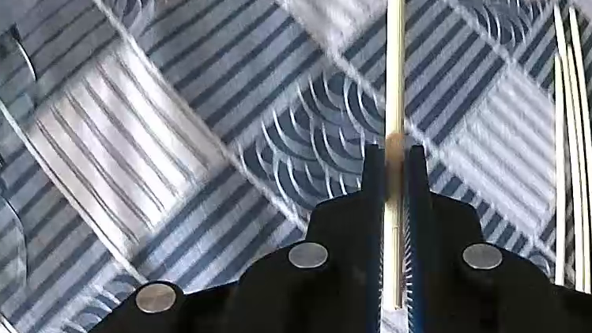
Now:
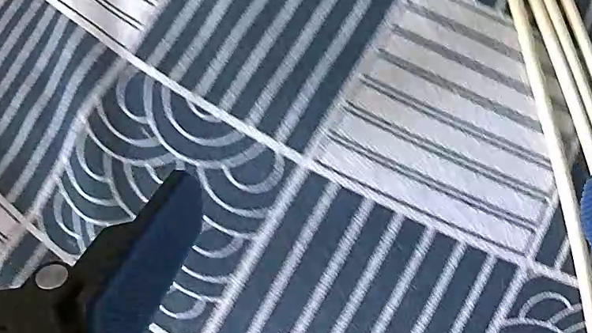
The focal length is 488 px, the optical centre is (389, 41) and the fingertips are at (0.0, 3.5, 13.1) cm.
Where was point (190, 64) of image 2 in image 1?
[378, 75]
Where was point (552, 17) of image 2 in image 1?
[575, 107]
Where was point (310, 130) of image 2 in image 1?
[444, 136]
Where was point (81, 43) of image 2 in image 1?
[299, 35]
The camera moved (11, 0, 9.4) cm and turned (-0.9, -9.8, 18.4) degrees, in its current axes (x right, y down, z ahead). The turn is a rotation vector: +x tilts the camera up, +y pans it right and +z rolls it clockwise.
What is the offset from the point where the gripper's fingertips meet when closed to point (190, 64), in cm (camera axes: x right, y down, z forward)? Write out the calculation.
In image 1: (378, 75)
Lens distortion: large, but it mostly cancels out here
Corrected for the turn = (378, 75) rotated by (0.9, 9.8, -18.4) degrees = (471, 56)
Parallax in x = 471 − 190 = 281 px
Pixels from centre = 471 − 389 = 82 px
Depth = (focal length × move right − pixels from centre × move ahead) / parallax = (488 × 11 − 82 × 9.4) / 281 = (5368 − 770.8) / 281 = 4597.2 / 281 = 16.4 cm
Right of the camera ≈ -7.1 cm
Down from the camera ≈ 0.8 cm
Offset = (right, down, depth) − fingertips = (-7.1, 0.8, 16.4) − (0.0, 3.5, 13.1) = (-7.1, -2.7, 3.3) cm
Would the fingertips close on that exact spot? no
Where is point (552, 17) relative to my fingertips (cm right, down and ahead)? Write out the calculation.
In image 1: (575, 107)
Lens distortion: too large to triangulate
Depth ≈ 16.8 cm
Right of the camera ≈ 5.8 cm
Down from the camera ≈ -0.9 cm
Offset = (right, down, depth) − fingertips = (5.8, -0.9, 16.8) − (0.0, 3.5, 13.1) = (5.8, -4.4, 3.7) cm
Would the fingertips close on that exact spot? no
